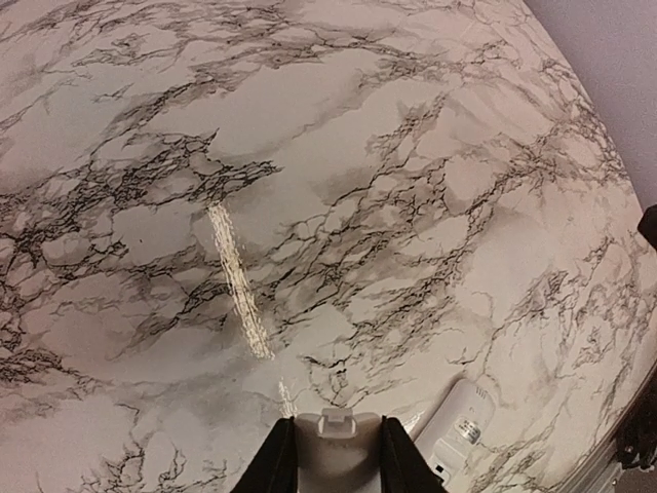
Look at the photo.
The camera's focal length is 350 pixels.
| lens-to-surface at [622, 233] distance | 373 mm |
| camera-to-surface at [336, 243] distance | 244 mm |
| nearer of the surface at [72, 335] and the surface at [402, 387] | the surface at [72, 335] |
